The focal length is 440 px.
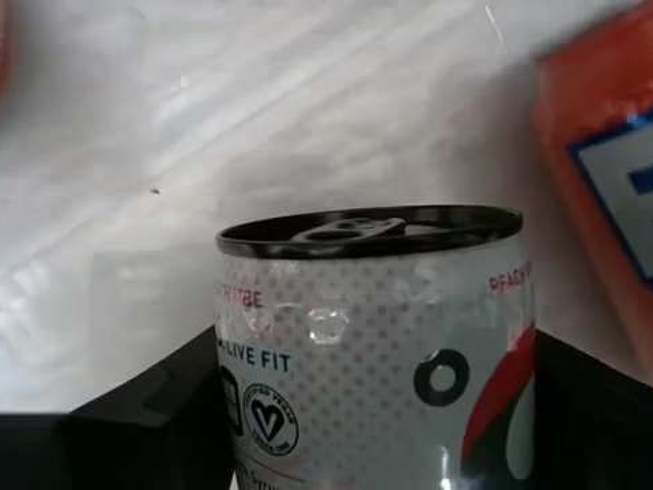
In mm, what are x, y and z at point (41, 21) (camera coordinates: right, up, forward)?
(-67, 53, 101)

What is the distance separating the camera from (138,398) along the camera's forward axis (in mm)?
62

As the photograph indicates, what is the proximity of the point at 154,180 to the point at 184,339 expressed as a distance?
42 millimetres

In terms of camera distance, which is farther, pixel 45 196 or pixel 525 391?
pixel 45 196

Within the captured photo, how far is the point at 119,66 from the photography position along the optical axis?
10.5 cm

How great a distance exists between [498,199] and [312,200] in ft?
0.168

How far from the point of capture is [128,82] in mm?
105

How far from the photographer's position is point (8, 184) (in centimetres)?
10.4

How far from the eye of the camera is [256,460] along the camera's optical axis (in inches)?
2.63

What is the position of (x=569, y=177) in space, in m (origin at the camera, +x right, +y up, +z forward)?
(0.050, 0.014, 0.092)

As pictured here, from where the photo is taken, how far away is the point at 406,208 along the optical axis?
10.0cm

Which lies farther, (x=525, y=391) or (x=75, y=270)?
(x=75, y=270)

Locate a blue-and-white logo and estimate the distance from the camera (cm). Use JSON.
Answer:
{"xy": [645, 204], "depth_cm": 7.9}

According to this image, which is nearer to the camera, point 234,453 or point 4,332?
point 234,453

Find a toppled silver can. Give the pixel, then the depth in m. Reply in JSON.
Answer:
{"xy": [373, 339], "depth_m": 0.059}

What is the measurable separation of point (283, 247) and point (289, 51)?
68mm

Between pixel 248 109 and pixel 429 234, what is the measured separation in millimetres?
68

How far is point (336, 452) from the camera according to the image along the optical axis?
6.0 cm

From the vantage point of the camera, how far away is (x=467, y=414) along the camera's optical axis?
0.198ft
